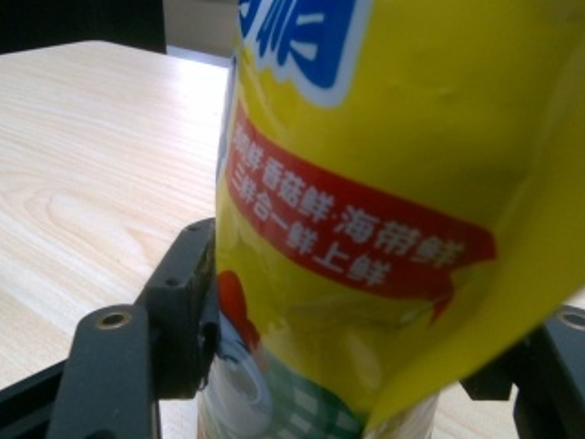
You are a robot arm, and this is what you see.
**Roughly how far is the spot at (42, 55) from the spot at (66, 99) in the actual scene?
(A) 9.7 cm
(B) 4.8 cm
(C) 2.4 cm
(D) 19.4 cm**
D

**Roughly how far is the spot at (28, 180) from the spot at (22, 293) in the actual scene?
(A) 25.5 cm
(B) 12.0 cm**
B

**Roughly how far is the spot at (191, 256) from the spot at (79, 266) in the actual scene?
(A) 32.4 cm
(B) 15.6 cm**
B

**Find the distance between the spot at (28, 180) and the camera.
(A) 27.5 cm
(B) 15.4 cm
(C) 49.1 cm**
A

**which is deeper the spot at (79, 266) or the spot at (42, 55)
(A) the spot at (79, 266)
(B) the spot at (42, 55)**
B

**depth check: the spot at (22, 293) vs the spot at (191, 256), which is farther
(A) the spot at (22, 293)
(B) the spot at (191, 256)**
A

**What distance is the spot at (66, 99) from the camera at?
(A) 40.3 cm
(B) 74.8 cm**
A

**Where along the depth axis is the spot at (551, 361), counting from the camera?
(A) 10.5 cm
(B) 6.3 cm**
B

